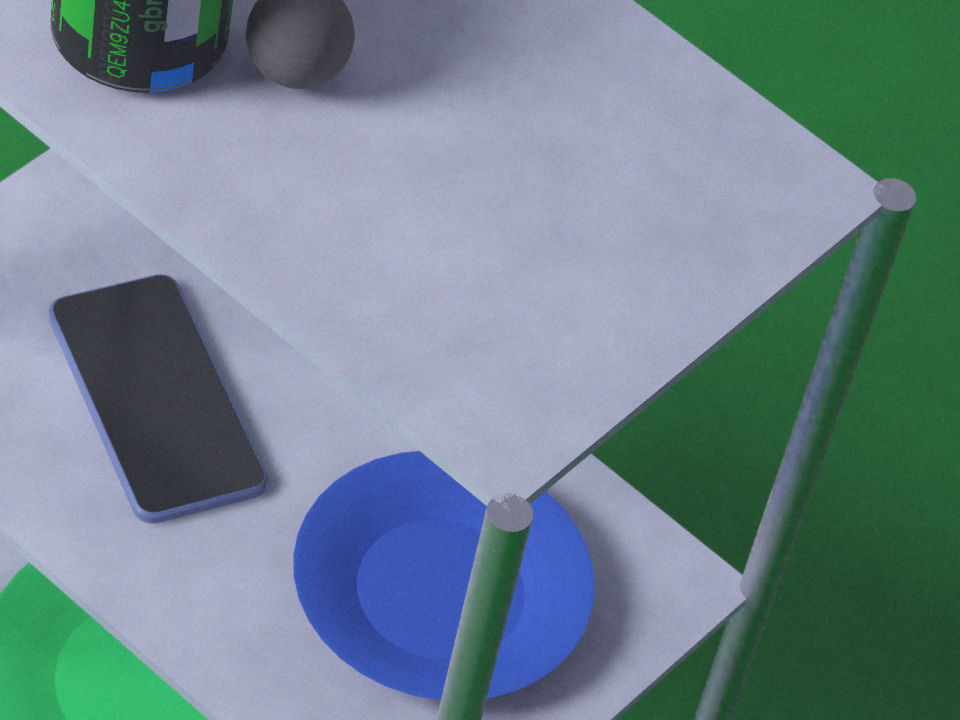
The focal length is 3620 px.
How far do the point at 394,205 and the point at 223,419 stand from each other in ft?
1.04

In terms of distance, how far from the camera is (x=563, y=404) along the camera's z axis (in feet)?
4.85

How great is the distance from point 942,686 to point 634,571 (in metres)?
0.42

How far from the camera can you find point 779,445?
226.7 cm

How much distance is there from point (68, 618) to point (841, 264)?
586 millimetres

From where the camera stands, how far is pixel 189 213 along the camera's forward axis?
1.51m

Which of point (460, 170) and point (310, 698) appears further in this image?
point (310, 698)

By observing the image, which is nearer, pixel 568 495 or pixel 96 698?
pixel 568 495

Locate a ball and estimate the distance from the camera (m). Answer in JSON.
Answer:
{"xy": [300, 40], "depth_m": 1.532}

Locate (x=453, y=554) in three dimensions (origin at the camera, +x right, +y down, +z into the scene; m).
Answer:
(-0.013, 0.096, 1.793)

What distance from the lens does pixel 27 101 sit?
1.54m

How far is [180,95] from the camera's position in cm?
155.5

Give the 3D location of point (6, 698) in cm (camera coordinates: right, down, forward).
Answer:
(-26.7, 19.1, 204.4)

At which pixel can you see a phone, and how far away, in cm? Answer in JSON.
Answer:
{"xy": [157, 398], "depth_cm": 182.3}

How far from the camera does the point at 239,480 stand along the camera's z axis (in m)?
1.80

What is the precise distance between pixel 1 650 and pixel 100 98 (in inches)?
23.43

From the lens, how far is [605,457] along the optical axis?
7.355ft

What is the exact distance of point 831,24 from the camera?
98.54 inches

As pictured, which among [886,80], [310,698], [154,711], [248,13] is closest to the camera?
[248,13]
